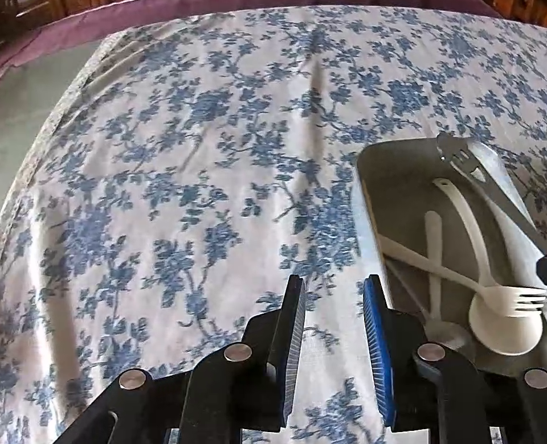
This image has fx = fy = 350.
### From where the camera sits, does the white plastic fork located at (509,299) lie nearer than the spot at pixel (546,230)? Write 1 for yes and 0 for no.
1

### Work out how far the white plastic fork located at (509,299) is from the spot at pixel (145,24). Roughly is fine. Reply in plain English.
Best guess: 1015 mm.

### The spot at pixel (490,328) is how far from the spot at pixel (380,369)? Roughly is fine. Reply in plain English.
Approximately 175 mm.

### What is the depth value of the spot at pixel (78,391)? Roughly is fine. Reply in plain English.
I'd estimate 219 mm.

